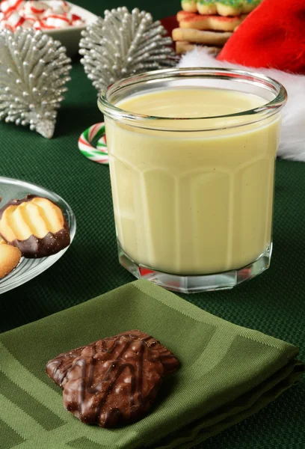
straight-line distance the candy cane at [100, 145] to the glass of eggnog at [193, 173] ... 18.4 cm
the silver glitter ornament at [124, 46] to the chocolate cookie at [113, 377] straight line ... 31.0 cm
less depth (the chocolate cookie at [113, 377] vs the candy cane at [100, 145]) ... The chocolate cookie
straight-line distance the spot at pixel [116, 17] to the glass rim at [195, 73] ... 20.0 cm
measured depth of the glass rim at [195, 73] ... 41.5 cm
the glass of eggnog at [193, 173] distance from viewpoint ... 37.4 cm
